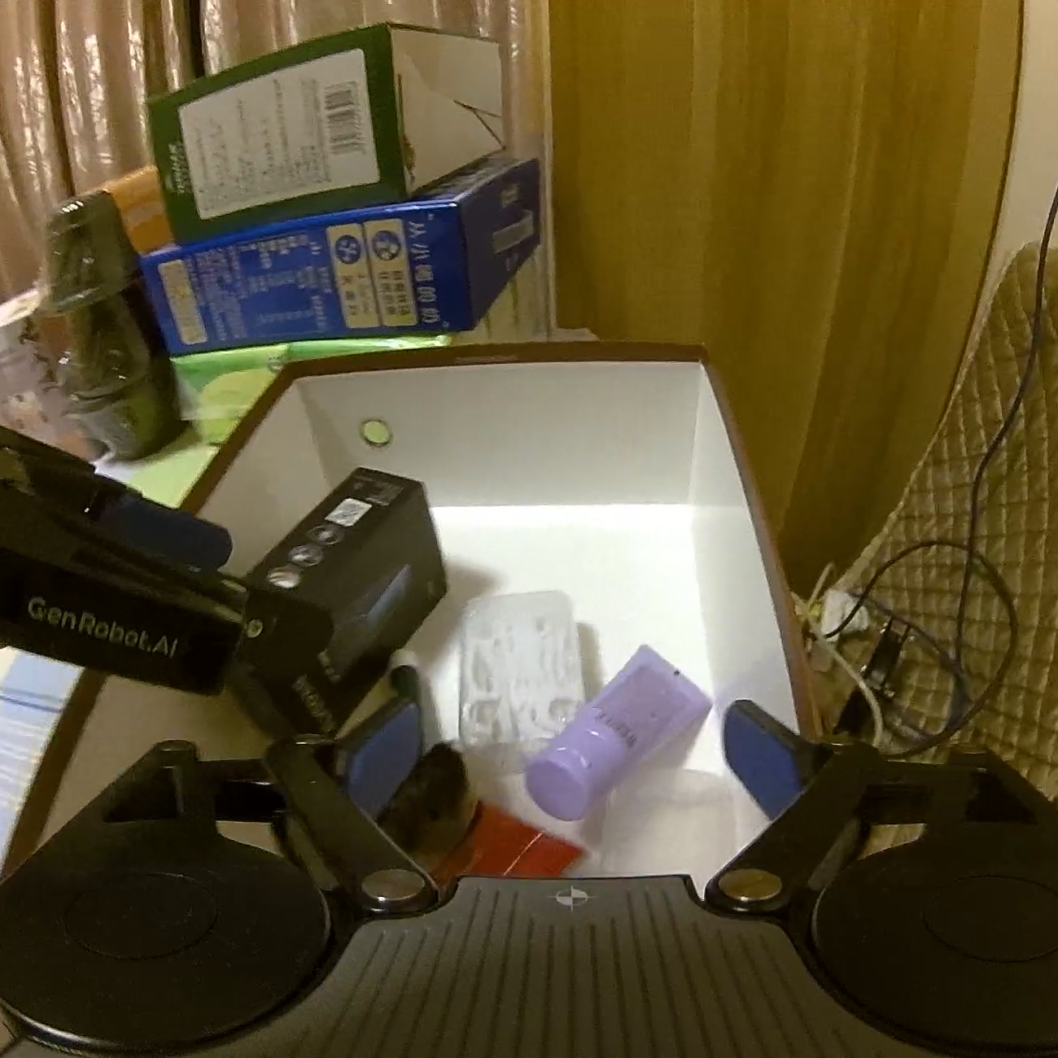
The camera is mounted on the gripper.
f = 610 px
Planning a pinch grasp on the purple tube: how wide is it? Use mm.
34 mm
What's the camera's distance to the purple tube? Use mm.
274 mm
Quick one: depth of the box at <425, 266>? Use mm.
343 mm
